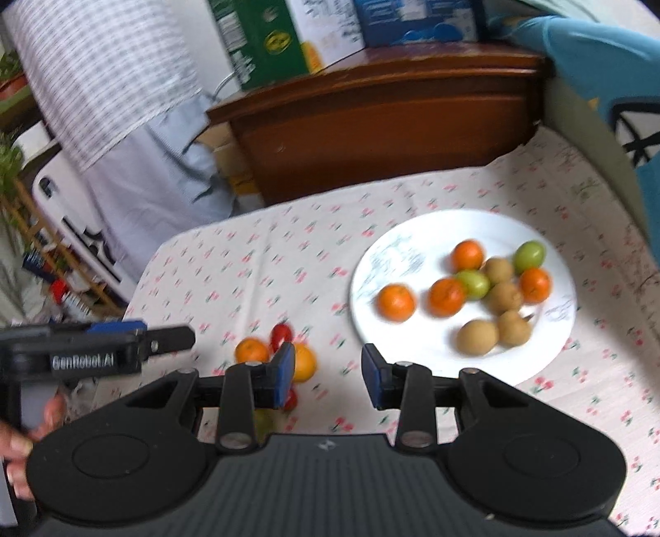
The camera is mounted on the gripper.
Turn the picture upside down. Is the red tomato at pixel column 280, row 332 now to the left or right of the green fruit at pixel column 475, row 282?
right
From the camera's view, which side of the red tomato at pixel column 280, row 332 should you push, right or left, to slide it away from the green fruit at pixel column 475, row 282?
right
